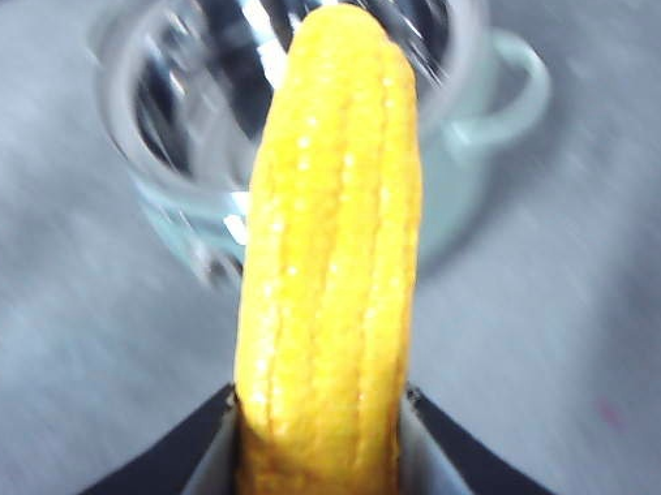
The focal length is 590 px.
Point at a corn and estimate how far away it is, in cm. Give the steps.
Pixel: (334, 214)
Endpoints: (241, 298), (410, 310)
Span in pixels = √((410 - 241)² + (310 - 298)²) = 169 px
Physical span ≈ 3.3 cm
Distance from the camera = focal length · physical span / span in pixels = 590 · 3.3 / 169 = 11.5 cm
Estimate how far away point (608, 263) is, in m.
0.389
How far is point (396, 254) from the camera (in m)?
0.115
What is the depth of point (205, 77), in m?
0.430
